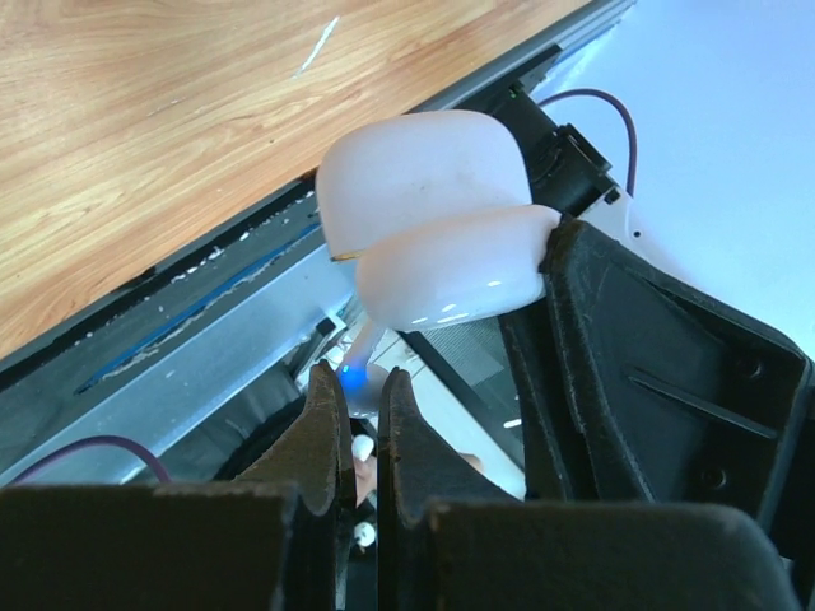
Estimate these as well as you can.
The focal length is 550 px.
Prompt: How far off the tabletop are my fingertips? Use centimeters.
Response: 12.2 centimetres.

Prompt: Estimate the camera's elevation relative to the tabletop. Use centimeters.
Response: 12.4 centimetres.

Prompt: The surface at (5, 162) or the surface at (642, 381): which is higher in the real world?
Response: The surface at (642, 381).

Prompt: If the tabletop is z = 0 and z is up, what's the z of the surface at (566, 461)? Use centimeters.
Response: 17.2 centimetres.

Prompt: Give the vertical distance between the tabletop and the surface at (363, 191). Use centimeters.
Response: 9.2 centimetres.

